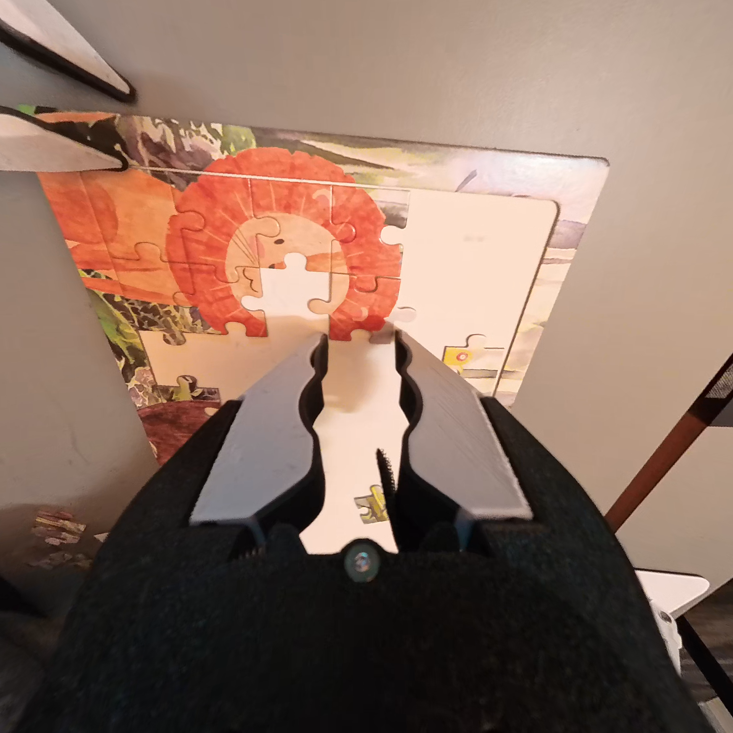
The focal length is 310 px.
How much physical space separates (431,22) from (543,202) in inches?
2.90

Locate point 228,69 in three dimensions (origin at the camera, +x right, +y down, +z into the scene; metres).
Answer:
(-0.047, -0.101, 0.104)

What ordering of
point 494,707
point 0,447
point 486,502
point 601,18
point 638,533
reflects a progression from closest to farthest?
point 494,707 < point 486,502 < point 601,18 < point 0,447 < point 638,533

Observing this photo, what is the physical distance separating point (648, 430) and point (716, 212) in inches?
5.09

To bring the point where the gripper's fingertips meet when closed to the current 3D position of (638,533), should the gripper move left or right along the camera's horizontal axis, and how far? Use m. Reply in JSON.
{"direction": "right", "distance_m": 0.229}

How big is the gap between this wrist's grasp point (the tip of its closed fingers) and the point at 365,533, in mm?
178

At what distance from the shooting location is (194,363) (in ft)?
0.53

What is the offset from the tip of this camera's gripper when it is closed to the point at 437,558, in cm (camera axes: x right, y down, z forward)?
(1.3, 4.8, -10.0)

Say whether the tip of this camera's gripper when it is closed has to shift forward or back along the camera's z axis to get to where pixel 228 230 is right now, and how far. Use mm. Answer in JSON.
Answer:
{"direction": "back", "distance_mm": 22}

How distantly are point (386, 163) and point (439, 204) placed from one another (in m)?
0.03

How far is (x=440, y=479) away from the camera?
70 millimetres

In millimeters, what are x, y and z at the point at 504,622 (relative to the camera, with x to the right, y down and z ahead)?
(20, 37, 45)

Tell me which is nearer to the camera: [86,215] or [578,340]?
[86,215]

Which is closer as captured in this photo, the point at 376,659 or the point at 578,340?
the point at 376,659

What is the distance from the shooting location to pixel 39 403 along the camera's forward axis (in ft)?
0.57

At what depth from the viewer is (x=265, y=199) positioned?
125mm

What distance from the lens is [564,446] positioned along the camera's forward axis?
0.20 m

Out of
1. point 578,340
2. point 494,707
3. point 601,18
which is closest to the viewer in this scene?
point 494,707

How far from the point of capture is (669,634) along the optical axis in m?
0.28

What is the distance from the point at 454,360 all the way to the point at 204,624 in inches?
5.78

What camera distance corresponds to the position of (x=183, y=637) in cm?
4.3

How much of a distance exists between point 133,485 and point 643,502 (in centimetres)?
37.3

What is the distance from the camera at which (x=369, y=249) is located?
0.14m

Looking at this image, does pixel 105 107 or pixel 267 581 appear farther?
pixel 105 107

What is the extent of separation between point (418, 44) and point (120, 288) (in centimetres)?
15.4

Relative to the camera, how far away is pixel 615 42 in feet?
0.34

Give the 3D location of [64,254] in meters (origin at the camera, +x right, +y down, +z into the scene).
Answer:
(-0.131, -0.049, 0.133)
